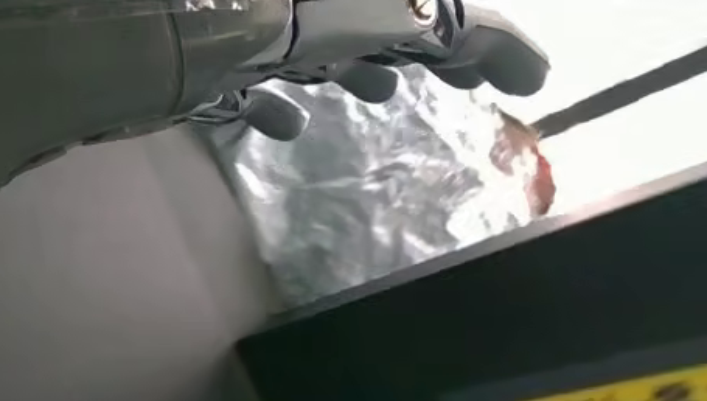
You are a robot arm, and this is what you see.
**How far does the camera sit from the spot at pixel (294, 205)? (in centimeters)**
38.0 cm

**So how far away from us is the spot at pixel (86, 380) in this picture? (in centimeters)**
25.0 cm

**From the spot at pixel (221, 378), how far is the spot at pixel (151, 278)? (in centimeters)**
5.5 cm

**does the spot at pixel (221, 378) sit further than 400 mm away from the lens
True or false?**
false

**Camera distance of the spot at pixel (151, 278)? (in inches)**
11.6 in

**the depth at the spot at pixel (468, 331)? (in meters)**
0.257 m

